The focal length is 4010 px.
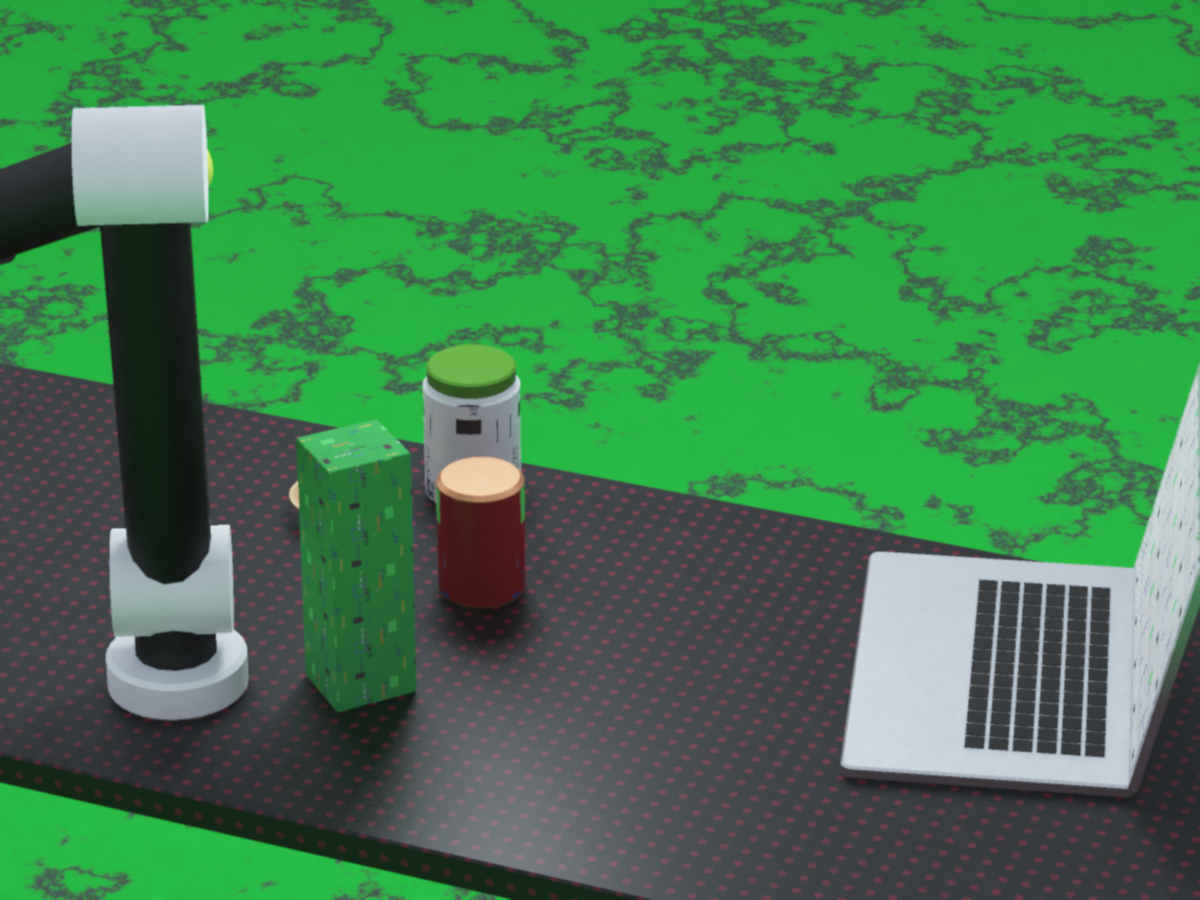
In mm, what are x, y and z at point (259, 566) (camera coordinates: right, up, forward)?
(-293, -100, 3446)

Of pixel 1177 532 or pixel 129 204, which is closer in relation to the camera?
pixel 129 204

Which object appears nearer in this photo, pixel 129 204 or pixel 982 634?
pixel 129 204

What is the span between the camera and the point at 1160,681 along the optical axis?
3088mm

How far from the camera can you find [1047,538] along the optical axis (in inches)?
191.65

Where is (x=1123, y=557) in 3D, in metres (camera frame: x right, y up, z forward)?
(0.630, -0.129, 4.828)

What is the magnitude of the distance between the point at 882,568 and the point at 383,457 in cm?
49.8

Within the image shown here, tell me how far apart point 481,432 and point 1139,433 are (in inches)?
70.96

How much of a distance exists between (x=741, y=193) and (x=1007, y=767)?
265.9 centimetres

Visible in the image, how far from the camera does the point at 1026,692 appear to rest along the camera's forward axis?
10.646ft

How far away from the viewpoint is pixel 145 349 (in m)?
3.023

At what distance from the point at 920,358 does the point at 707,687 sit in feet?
6.760

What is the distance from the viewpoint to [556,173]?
19.005ft

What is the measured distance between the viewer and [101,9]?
6.332 metres

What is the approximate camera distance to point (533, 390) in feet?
17.074

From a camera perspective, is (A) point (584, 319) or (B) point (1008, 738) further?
(A) point (584, 319)

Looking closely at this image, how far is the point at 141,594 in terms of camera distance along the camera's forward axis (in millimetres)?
3186
